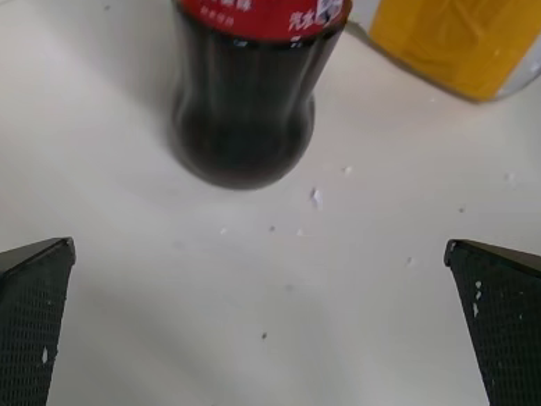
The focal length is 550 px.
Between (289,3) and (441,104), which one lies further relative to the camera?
(441,104)

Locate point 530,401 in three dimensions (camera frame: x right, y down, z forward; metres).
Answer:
(0.037, 0.028, 0.081)

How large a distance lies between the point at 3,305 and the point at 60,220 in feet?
0.44

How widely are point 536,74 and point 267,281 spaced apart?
0.515ft

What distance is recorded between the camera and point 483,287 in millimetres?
94

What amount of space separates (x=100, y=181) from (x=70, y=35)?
8.6cm

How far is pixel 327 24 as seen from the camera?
164 mm

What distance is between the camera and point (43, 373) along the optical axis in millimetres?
82

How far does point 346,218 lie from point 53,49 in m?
0.15

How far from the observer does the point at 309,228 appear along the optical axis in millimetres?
210

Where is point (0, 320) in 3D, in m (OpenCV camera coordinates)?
(-0.035, 0.015, 0.068)

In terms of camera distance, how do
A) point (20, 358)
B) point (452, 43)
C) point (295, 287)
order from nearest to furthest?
point (20, 358) < point (295, 287) < point (452, 43)

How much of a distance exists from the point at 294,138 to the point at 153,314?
8.4cm

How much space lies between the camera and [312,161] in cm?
22.9

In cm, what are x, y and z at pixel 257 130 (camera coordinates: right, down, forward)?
(-0.5, -2.6, 19.7)

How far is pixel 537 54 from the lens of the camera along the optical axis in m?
0.24

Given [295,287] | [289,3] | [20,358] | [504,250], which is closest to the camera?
[20,358]

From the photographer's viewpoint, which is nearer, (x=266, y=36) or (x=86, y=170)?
(x=266, y=36)

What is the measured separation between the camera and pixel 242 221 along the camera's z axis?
8.16 inches

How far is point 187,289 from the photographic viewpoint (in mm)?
187

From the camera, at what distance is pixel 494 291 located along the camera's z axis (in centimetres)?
9.1

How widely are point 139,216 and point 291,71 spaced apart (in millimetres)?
77

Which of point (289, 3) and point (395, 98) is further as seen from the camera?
point (395, 98)
